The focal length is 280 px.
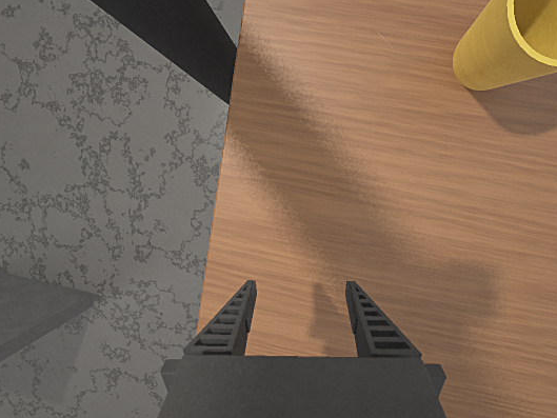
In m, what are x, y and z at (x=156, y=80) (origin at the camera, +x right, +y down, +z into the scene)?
(-0.417, -0.439, 0.989)

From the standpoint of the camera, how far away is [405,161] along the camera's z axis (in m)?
0.228

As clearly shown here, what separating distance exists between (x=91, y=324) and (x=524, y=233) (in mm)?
1423

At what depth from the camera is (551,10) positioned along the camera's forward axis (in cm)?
17.2

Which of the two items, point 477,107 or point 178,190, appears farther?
point 178,190

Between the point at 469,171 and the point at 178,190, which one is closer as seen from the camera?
the point at 469,171

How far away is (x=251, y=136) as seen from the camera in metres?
0.243

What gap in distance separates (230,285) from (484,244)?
0.751 ft

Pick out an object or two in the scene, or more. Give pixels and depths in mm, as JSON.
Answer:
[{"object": "cup", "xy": [548, 21], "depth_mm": 177}]

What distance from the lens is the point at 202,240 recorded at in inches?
41.13

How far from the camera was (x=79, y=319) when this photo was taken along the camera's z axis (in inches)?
45.78

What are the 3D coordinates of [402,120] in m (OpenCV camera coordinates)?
(0.102, -0.072, 0.224)

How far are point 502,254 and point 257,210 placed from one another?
0.705 feet

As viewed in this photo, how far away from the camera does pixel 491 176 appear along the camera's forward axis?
220mm

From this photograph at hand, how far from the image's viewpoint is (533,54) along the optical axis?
0.139 metres

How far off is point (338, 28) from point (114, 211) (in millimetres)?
1092

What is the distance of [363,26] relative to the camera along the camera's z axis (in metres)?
0.220
